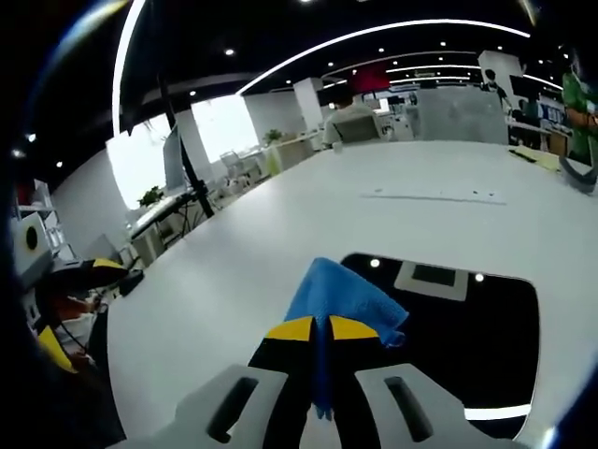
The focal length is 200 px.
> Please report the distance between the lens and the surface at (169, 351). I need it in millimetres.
~165 millimetres.
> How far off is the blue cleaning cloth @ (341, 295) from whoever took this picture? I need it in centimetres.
~12.4 centimetres.
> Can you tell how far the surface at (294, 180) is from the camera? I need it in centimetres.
~64.2 centimetres.
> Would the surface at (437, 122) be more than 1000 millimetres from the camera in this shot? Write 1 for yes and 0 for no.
0
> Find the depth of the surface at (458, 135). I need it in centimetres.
~62.0 centimetres.
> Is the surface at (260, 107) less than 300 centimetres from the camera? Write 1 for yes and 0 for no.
0
